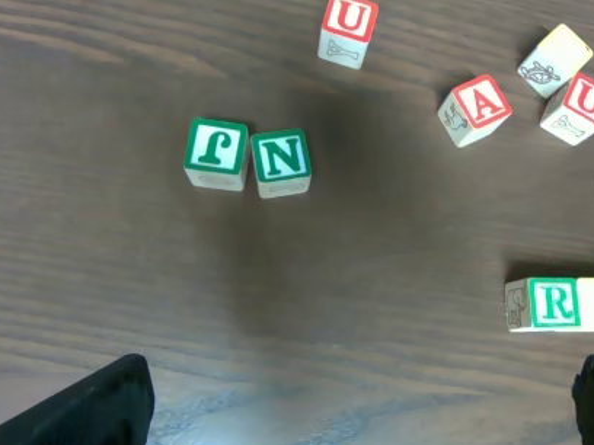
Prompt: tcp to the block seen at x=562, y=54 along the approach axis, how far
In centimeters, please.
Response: 24.8 centimeters

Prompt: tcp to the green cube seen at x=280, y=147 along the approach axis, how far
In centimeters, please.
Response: 17.8 centimeters

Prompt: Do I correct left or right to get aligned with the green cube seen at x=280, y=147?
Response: Left

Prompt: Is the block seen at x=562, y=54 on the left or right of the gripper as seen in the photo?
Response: Right

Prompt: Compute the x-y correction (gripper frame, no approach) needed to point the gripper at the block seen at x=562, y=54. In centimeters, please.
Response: 13.1 centimeters to the right / 3.2 centimeters up

